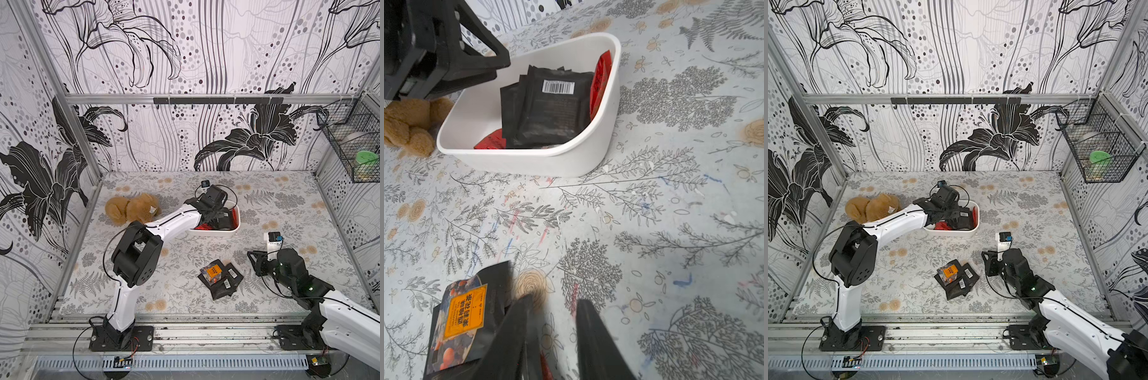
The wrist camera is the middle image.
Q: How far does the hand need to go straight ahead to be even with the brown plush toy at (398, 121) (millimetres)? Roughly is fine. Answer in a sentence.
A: Along where the gripper points, the separation between its tips and the brown plush toy at (398, 121) is 326mm.
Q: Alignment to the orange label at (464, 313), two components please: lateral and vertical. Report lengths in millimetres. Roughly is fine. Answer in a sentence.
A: The horizontal and vertical correction to target the orange label at (464, 313) is 88mm to the left and 110mm down.
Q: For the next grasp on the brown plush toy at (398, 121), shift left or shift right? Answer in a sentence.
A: Compared with the jaws, the brown plush toy at (398, 121) is off to the left.
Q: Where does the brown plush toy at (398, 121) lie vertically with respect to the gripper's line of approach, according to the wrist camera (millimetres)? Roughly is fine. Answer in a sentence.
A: The up/down offset of the brown plush toy at (398, 121) from the tool axis, in the gripper's own frame, is 20mm up.
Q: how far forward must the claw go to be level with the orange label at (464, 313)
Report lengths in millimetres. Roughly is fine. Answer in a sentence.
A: Along the gripper's pointing direction, the orange label at (464, 313) lies ahead of the fingertips by 76mm.
